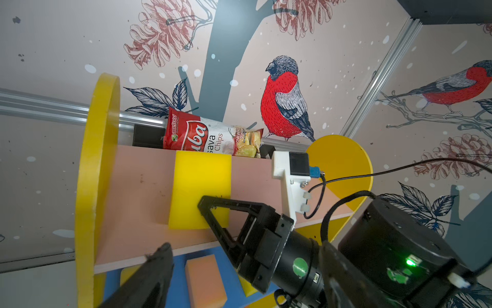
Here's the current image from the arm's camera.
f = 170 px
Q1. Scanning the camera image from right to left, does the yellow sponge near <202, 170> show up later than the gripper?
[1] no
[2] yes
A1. [2]

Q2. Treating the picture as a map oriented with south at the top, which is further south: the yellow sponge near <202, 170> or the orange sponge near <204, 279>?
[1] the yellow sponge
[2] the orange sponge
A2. [1]

